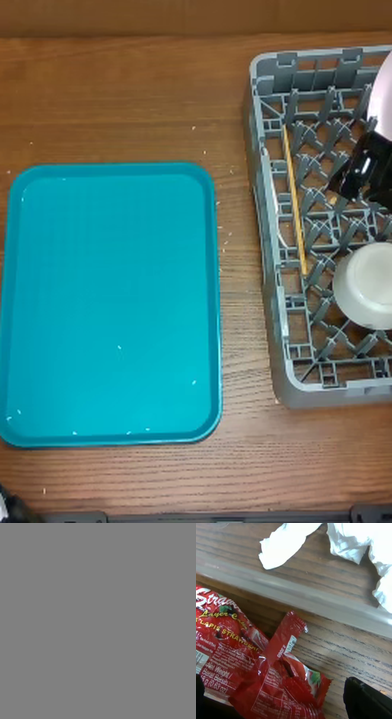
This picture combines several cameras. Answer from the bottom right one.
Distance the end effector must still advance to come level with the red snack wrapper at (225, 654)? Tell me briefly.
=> Approximately 0.035m.
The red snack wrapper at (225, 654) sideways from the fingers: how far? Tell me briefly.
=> Roughly 0.035m left.
